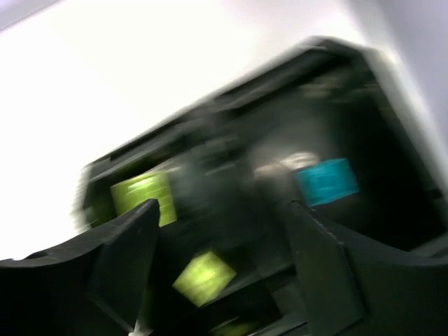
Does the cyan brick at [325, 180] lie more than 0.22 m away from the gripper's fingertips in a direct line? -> No
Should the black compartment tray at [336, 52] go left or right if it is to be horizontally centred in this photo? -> Left
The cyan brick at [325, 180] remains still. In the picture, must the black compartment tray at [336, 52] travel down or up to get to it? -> Down
